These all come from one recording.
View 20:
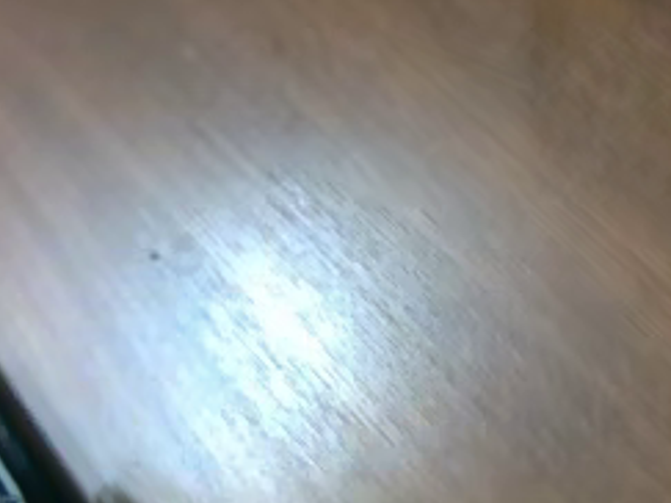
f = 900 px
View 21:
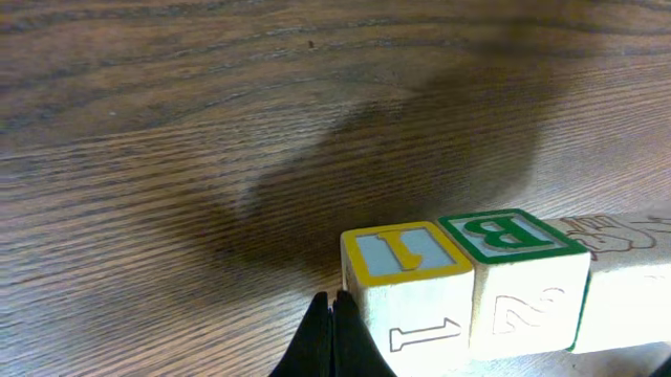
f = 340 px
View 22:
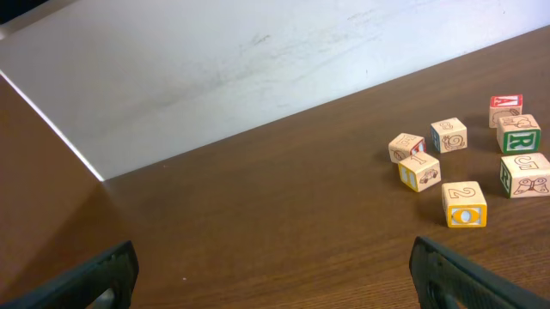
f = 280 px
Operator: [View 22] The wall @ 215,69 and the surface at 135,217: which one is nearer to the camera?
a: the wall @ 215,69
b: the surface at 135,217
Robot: b
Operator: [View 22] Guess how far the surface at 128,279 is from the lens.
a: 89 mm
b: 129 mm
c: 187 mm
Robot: a
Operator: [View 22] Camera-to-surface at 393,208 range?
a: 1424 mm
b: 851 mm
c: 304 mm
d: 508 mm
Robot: c
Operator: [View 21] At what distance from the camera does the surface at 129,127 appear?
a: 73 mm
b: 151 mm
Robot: a
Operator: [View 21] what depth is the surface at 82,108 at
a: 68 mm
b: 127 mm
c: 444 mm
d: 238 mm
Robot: a
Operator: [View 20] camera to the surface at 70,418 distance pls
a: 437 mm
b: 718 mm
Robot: a
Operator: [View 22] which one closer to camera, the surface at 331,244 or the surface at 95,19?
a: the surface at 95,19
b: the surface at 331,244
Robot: b
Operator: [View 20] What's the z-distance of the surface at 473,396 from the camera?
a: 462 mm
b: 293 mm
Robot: b
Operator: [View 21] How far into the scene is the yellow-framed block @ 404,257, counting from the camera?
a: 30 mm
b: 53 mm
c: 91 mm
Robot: c
